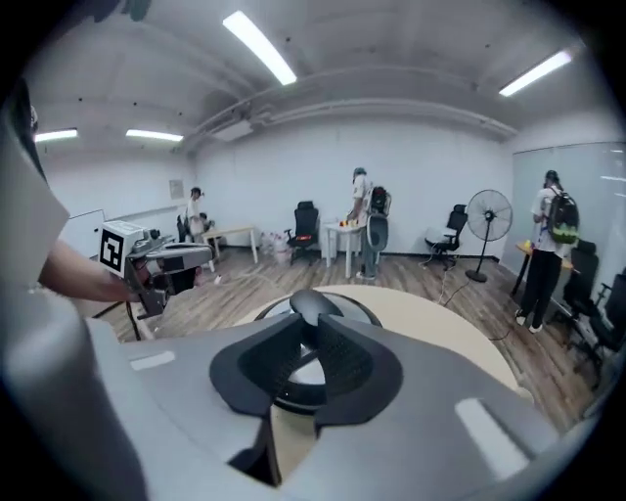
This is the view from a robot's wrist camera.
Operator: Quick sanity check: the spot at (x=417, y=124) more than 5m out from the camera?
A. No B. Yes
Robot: A.
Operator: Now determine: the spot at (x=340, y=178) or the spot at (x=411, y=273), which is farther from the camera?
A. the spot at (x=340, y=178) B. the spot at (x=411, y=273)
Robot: A.
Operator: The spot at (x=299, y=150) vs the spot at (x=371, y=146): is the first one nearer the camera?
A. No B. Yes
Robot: A.
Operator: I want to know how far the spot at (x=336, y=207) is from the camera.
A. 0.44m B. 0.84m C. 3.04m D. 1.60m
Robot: C.
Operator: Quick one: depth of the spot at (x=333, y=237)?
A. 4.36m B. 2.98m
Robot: B.
